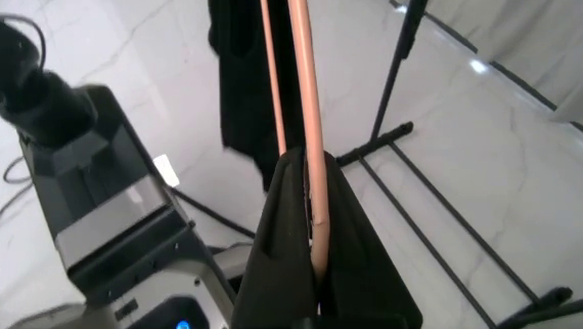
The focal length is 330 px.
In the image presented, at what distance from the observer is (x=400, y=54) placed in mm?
926

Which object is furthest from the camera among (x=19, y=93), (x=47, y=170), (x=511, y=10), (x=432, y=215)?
(x=511, y=10)

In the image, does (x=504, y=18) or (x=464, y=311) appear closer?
(x=464, y=311)

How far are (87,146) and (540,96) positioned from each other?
1668mm

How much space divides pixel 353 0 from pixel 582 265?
1527mm

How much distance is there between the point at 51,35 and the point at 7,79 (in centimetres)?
177.5

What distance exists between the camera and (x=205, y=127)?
4.539 feet

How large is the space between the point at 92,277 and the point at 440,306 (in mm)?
1006

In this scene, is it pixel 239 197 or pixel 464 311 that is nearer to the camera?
pixel 464 311

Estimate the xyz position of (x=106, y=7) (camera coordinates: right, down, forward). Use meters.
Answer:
(-1.036, -0.878, 1.789)

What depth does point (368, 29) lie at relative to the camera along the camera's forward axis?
1.68m

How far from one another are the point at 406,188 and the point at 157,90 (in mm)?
1148

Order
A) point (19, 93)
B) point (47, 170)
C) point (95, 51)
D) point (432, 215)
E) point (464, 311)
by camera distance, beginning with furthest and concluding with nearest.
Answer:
point (95, 51), point (432, 215), point (464, 311), point (47, 170), point (19, 93)

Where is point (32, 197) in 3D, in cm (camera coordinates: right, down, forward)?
(-100.9, 12.7, 122.4)

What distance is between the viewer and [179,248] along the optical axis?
0.40 meters

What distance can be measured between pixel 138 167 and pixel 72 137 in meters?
0.11

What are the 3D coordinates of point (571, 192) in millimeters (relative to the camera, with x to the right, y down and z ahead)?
(1006, 100, 1226)

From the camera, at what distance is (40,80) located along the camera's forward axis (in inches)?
15.13

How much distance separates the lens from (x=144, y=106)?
144.4cm

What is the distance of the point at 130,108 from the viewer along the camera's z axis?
143.8cm

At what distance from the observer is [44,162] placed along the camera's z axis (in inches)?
17.13

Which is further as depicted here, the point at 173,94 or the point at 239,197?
the point at 173,94

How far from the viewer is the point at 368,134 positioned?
4.495 feet
